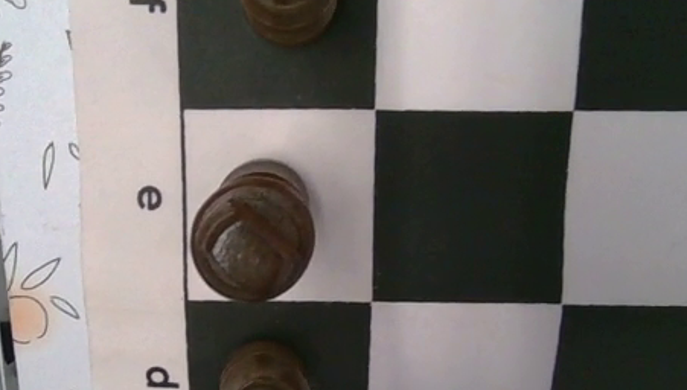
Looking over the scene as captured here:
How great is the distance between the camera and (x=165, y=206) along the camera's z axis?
12.6cm

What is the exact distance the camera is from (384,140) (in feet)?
0.418

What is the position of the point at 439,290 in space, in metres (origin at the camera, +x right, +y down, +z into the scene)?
(0.019, 0.019, 0.132)

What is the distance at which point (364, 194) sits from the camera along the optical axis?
12.8 cm

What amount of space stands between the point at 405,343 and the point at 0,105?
93mm

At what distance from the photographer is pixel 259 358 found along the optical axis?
0.405ft

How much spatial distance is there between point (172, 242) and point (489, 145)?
2.52 inches

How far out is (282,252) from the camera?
0.254ft

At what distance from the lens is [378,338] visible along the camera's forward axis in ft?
0.434

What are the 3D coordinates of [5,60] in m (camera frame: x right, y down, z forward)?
(-0.066, -0.026, 0.121)

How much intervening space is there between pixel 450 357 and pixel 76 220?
8.0 cm

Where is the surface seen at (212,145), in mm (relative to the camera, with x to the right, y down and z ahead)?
(-26, -9, 125)

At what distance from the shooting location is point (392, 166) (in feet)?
0.421

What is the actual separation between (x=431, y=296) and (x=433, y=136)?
31 mm

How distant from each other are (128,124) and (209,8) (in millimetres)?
27

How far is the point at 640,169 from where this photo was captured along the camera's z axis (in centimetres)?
13.2

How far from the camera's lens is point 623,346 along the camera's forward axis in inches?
5.36

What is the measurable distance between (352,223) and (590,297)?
4.9 centimetres
